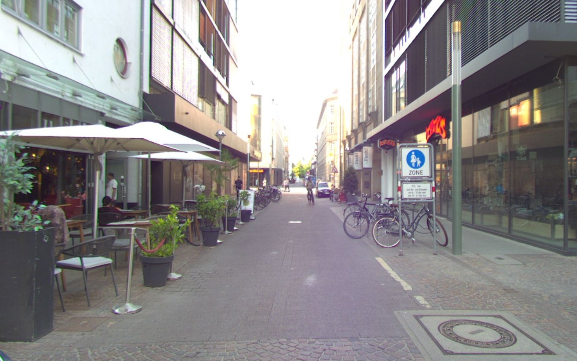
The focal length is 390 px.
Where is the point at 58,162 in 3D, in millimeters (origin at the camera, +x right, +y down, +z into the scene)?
(-6584, -524, 11818)

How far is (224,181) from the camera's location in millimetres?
17163

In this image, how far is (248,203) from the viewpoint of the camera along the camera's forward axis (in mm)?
16167

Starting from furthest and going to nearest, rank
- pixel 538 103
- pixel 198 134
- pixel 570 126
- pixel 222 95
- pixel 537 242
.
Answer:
pixel 222 95, pixel 198 134, pixel 538 103, pixel 537 242, pixel 570 126

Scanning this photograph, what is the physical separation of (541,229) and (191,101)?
17.4m

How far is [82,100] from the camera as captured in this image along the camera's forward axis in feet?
36.9

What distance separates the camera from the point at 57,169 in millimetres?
11810

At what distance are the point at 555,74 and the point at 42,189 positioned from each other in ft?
53.7

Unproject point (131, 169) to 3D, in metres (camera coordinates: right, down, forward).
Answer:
(-5.72, -0.41, 14.83)

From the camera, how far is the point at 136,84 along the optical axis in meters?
14.7

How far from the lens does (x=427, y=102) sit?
12.2 meters

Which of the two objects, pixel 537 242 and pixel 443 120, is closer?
pixel 537 242

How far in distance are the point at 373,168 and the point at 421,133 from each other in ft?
21.1

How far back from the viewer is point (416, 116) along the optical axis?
1476 cm

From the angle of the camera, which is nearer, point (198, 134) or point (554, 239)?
point (554, 239)

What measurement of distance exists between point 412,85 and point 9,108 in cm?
1448

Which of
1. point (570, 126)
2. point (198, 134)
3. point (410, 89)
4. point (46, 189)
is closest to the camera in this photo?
point (570, 126)

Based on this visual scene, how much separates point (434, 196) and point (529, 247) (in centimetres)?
257

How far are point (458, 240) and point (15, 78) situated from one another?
34.2 ft

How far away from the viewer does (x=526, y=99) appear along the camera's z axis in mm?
10931

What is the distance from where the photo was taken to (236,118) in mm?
35465

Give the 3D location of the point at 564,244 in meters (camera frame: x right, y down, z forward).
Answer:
(5.46, 1.23, 7.43)

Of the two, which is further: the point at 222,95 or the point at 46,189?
the point at 222,95
